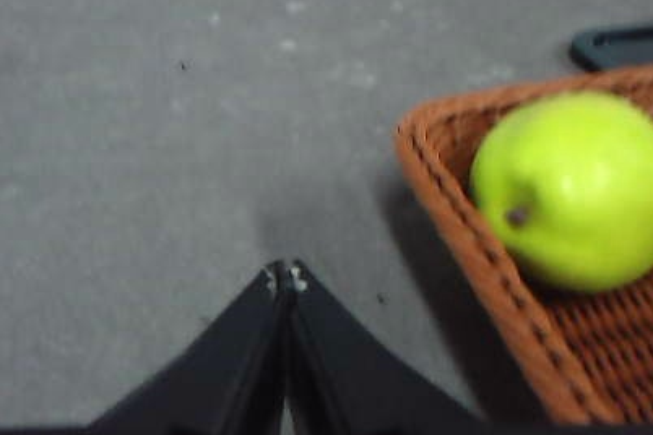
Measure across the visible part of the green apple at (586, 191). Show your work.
Real size ≈ 7.2 cm
Edges: (523, 106), (645, 272)
Size in the image = √((645 - 523)² + (272 - 106)²) = 206 px
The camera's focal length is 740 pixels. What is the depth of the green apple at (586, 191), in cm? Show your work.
Depth = focal length × real size / size in the image = 740 × 7.2 / 206 = 25.9 cm
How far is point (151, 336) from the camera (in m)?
0.303
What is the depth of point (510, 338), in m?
0.210
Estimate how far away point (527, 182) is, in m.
0.253
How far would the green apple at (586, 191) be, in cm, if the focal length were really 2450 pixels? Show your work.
Depth = focal length × real size / size in the image = 2450 × 7.2 / 206 = 85.6 cm
